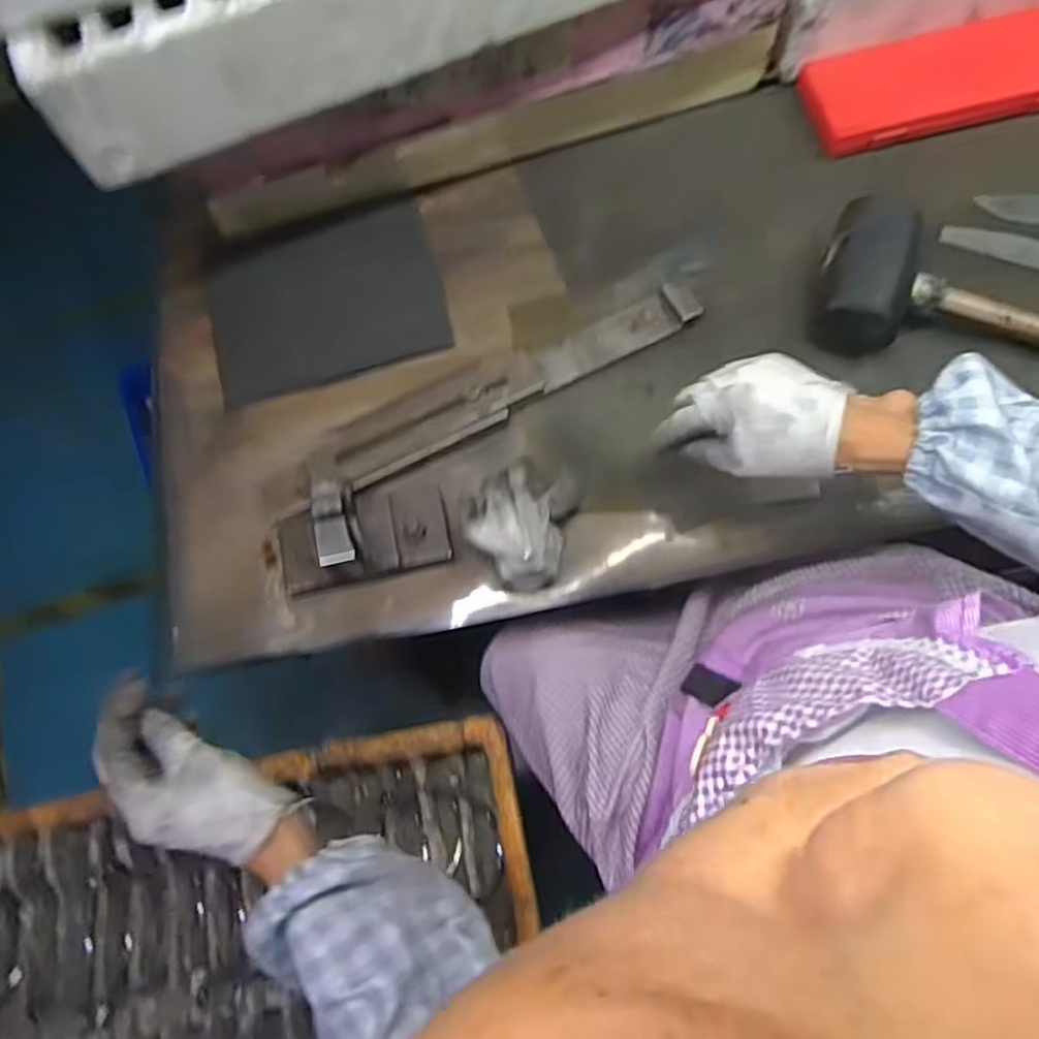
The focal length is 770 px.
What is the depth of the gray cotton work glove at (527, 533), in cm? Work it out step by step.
Endpoints: (521, 459), (520, 592)
Actual size: about 9.9 cm
Apparent size = sqrt((521 - 520)^2 + (592 - 459)^2) = 133 px
Distance from the camera = focal length * actual size / apparent size = 770 * 9.9 / 133 = 57.3 cm
